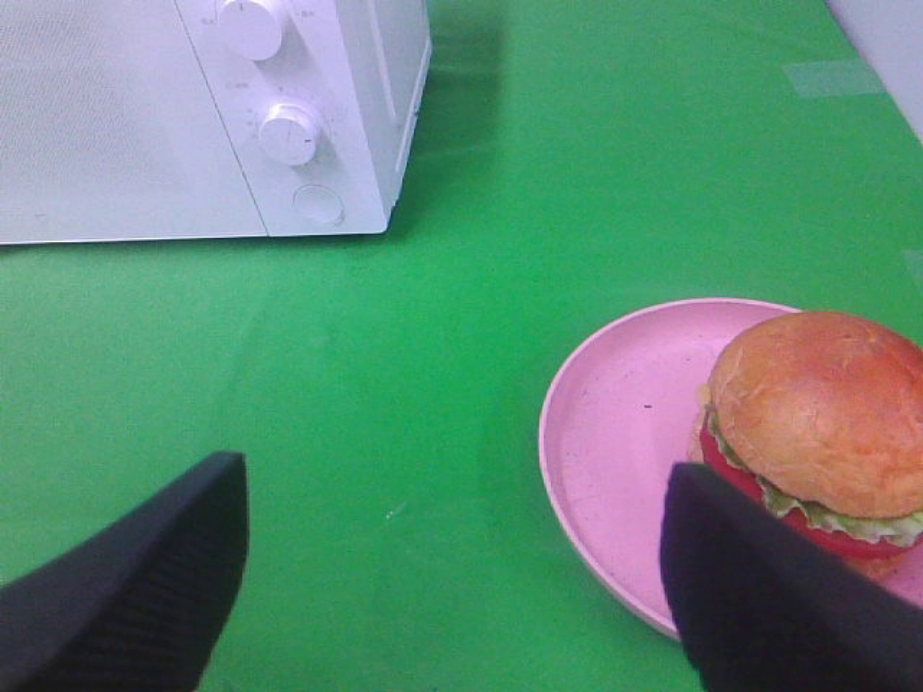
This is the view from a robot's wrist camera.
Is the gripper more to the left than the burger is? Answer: yep
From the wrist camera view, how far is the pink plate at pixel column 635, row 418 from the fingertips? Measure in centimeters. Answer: around 31.1 centimetres
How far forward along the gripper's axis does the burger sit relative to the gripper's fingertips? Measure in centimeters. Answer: around 15.1 centimetres
